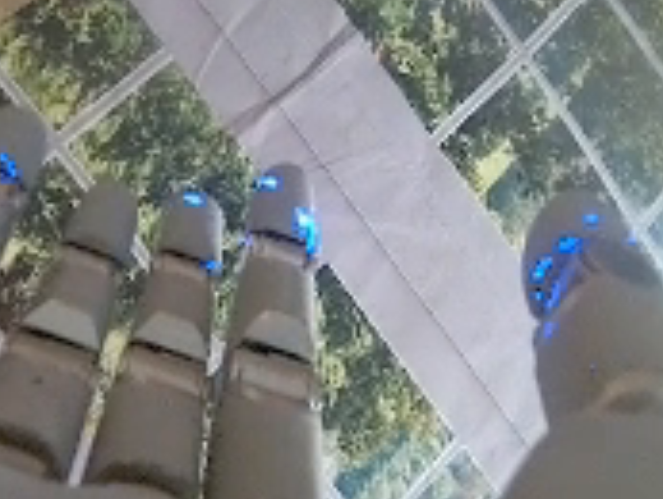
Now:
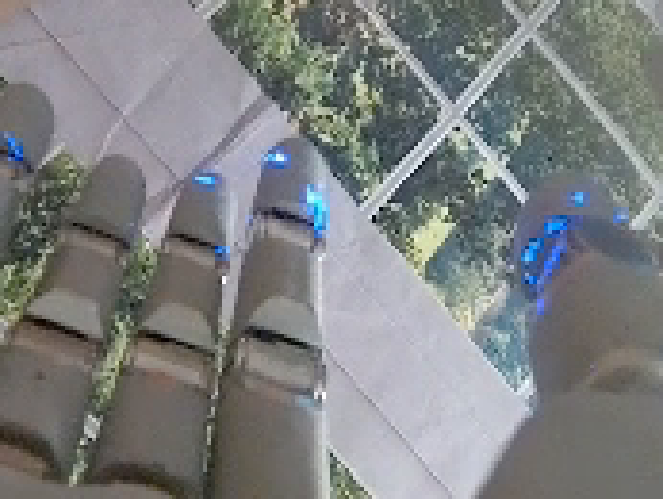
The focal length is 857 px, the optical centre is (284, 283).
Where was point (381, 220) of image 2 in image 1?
[448, 148]
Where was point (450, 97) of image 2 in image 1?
[519, 38]
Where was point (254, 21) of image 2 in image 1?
out of view
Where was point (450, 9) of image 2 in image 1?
out of view
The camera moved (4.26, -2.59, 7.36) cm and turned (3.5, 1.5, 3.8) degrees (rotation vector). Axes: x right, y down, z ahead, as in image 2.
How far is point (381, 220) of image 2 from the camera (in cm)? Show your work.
Same point in image 1: (448, 148)
Lens distortion: small, but non-square pixels can throw off triangulation
Depth by eye ≈ 70.4 cm
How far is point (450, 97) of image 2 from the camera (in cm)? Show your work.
Same point in image 1: (519, 38)
Lens distortion: small, but non-square pixels can throw off triangulation
Depth by eye ≈ 75.0 cm
